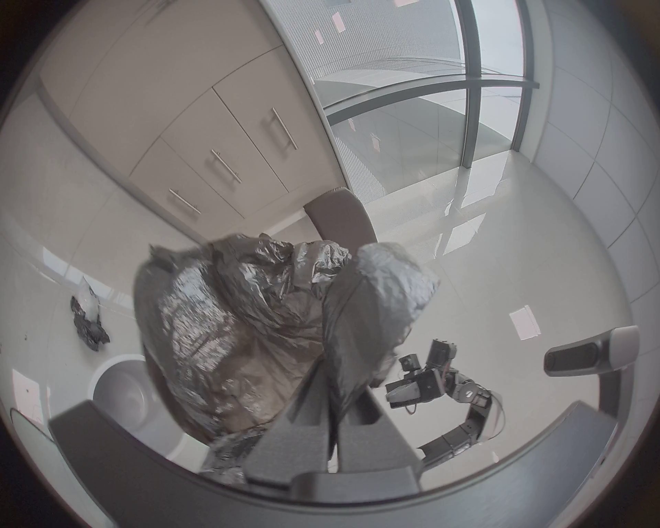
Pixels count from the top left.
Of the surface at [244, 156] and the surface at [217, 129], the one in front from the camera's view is the surface at [217, 129].
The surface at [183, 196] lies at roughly 52.4 cm from the camera.
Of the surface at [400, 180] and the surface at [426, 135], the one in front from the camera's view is the surface at [426, 135].
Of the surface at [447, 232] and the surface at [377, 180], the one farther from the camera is the surface at [377, 180].
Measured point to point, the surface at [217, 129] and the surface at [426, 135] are 136.5 cm apart.
